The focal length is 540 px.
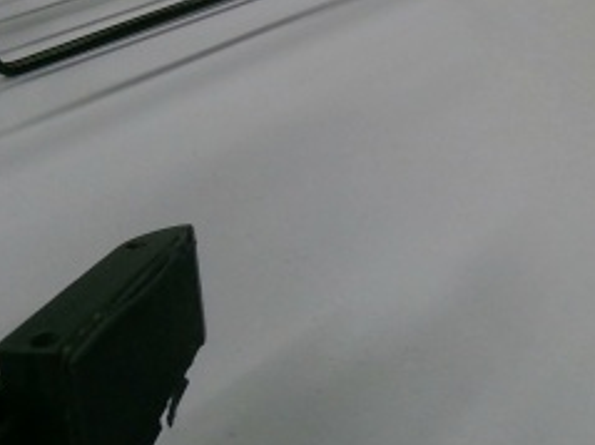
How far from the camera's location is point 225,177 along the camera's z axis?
170mm

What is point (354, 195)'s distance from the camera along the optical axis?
0.16m

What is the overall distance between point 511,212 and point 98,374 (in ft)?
0.42

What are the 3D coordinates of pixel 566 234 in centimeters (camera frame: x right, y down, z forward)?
(8.0, 0.4, 15.1)

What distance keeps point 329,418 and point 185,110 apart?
0.11 metres

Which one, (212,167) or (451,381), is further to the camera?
(212,167)

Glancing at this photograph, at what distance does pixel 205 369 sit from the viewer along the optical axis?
0.446ft

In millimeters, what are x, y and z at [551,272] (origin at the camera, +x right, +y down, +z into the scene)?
(72, 14, 144)

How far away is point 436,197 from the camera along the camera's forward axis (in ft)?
0.53

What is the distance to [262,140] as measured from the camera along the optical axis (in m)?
0.18

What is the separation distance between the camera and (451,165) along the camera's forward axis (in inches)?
6.63

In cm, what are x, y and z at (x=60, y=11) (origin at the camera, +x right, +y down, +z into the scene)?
(-8.9, -8.1, 22.2)

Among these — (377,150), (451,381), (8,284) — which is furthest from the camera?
(377,150)

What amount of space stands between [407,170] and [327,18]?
8.3 cm

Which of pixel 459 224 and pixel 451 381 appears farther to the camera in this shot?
pixel 459 224

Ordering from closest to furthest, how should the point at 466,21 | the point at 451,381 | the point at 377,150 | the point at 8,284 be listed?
the point at 451,381
the point at 8,284
the point at 377,150
the point at 466,21

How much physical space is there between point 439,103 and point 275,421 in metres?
0.12

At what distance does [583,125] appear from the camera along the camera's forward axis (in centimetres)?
17.6

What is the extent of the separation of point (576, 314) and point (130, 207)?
129 millimetres

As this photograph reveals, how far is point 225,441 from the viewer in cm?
12.6

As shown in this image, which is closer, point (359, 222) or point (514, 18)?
point (359, 222)

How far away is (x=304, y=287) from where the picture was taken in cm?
14.7
